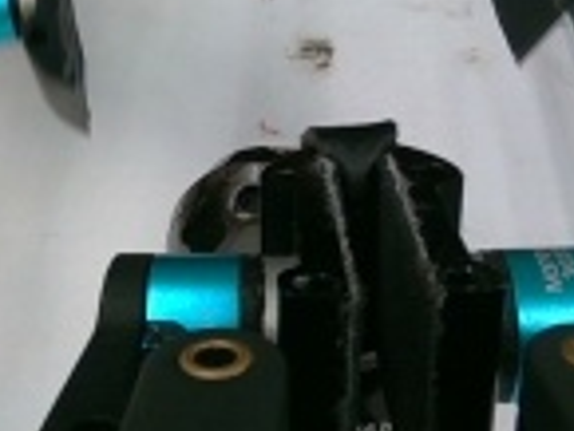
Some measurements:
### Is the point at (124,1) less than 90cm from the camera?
Yes

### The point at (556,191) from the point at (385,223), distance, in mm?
Roughly 272mm

